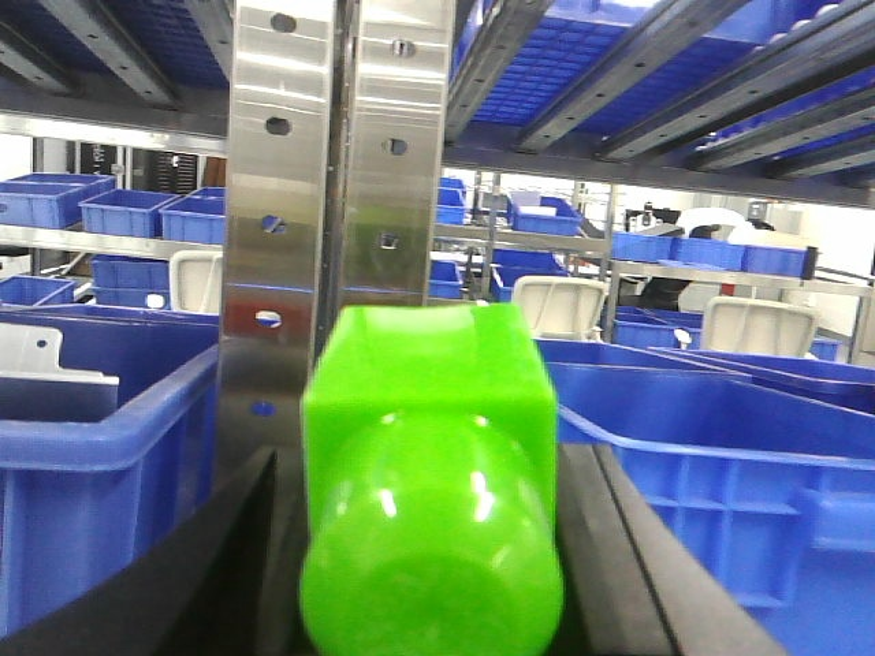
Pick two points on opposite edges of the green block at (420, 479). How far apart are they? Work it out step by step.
Physical span ~ 3.2 cm
Edges: (306, 479), (555, 479)
Apparent span = 555 - 306 = 249 px
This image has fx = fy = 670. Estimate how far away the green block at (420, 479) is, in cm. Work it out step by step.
Depth = focal length * physical span / apparent span = 670 * 3.2 / 249 = 8.6 cm
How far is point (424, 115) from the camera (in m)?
0.325
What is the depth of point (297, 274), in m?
0.362
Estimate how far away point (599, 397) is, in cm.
74.1
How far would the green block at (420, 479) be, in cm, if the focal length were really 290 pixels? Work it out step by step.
Depth = focal length * physical span / apparent span = 290 * 3.2 / 249 = 3.7 cm
